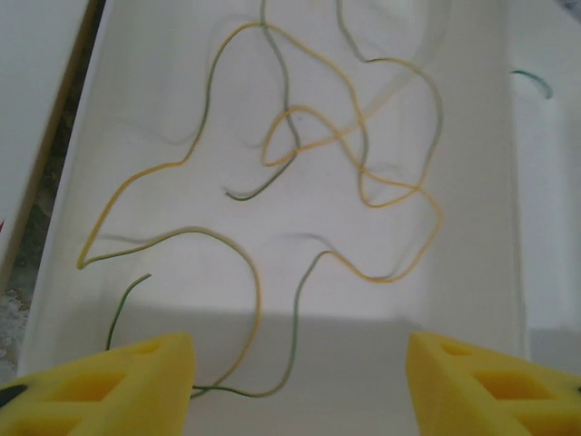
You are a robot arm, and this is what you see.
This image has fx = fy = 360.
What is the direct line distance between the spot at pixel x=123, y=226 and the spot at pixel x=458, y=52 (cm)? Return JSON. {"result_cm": 28.9}
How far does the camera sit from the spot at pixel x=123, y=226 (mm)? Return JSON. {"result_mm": 181}
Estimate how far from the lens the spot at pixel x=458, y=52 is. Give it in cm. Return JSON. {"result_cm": 29.5}
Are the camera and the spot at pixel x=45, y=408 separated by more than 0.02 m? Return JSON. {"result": true}
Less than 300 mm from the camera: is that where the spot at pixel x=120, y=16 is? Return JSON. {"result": true}
